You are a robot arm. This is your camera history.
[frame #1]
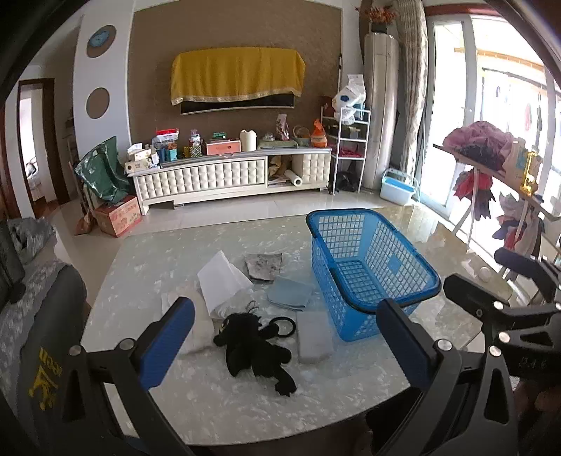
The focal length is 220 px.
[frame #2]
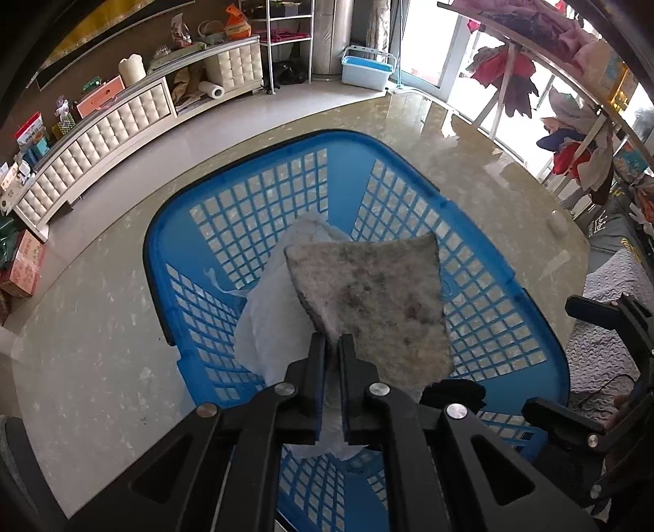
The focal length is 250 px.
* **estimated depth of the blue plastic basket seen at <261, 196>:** 17.2 centimeters
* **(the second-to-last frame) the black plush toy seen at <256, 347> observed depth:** 27.4 centimeters
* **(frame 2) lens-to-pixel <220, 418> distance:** 6.2 centimeters
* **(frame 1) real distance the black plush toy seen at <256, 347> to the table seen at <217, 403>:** 10.9 centimeters
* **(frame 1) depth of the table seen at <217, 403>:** 22.7 centimeters
